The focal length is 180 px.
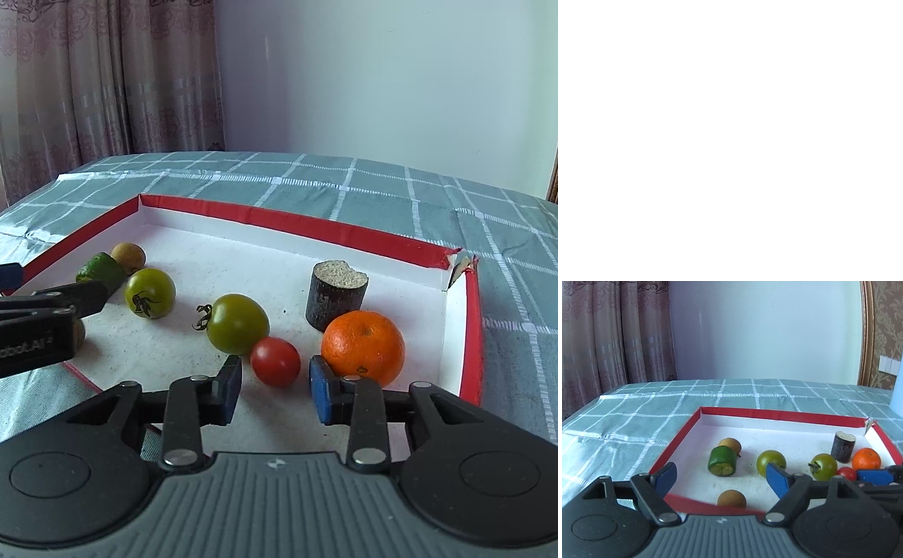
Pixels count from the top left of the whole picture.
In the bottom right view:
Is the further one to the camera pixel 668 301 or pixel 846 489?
pixel 668 301

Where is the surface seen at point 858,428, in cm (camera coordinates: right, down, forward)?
(23.2, 1.6, 27.5)

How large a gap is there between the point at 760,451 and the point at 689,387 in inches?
13.87

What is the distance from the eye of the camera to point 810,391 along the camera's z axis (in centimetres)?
49.6

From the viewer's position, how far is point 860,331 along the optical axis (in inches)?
30.36

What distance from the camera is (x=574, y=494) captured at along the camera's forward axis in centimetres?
15.6

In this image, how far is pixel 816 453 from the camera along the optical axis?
0.807ft

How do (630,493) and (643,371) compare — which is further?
(643,371)

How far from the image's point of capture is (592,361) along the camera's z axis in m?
0.620

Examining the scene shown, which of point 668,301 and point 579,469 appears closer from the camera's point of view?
point 579,469

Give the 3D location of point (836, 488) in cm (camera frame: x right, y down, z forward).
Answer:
(5.3, 3.4, 7.7)

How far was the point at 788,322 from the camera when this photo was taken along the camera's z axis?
92.5 cm

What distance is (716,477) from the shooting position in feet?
0.687

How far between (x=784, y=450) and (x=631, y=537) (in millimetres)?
237

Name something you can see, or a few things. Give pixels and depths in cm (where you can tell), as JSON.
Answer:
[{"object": "checked tablecloth", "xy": [604, 422], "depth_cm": 33.1}, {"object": "small brown longan", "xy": [731, 499], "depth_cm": 15.4}, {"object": "green tomato", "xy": [770, 463]}]

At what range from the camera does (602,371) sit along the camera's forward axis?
0.672 metres

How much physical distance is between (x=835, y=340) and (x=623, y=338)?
3.904ft

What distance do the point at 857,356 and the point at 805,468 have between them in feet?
3.306
